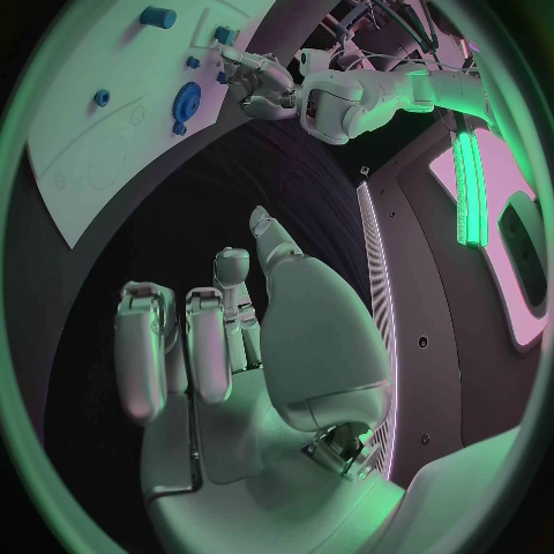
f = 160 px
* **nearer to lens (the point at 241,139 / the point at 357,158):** The point at 241,139.
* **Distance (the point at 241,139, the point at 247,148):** 0.09 metres.
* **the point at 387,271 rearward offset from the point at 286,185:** 0.23 metres.
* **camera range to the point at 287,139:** 1.55 metres.
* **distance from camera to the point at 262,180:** 1.07 metres.
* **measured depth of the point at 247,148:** 1.06 metres.
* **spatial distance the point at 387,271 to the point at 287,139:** 1.67 metres.
